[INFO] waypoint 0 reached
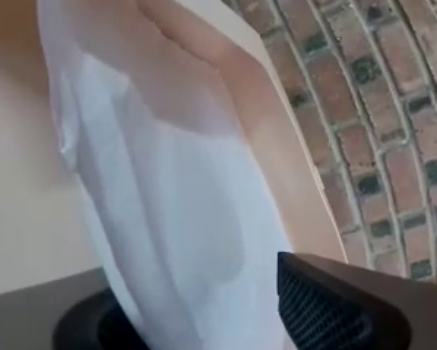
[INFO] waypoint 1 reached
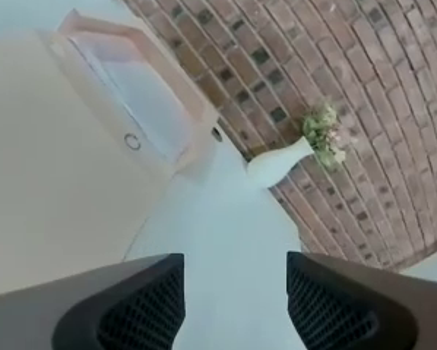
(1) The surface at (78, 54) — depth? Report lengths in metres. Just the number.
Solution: 0.331
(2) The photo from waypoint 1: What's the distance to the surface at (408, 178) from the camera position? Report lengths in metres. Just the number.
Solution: 0.720
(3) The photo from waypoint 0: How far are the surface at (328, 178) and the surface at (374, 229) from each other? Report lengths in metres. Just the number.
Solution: 0.137
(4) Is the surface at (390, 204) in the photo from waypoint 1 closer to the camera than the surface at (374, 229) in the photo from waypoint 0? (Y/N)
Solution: N.
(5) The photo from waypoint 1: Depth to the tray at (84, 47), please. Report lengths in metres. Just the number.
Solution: 0.350
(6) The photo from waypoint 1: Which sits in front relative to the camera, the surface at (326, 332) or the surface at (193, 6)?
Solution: surface at (326, 332)
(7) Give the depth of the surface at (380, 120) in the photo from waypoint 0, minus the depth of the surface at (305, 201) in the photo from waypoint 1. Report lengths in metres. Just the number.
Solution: -0.549
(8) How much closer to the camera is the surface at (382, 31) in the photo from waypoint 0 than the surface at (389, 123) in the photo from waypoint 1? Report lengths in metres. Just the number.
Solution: 0.382
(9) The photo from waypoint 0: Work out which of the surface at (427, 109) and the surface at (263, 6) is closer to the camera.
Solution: surface at (427, 109)
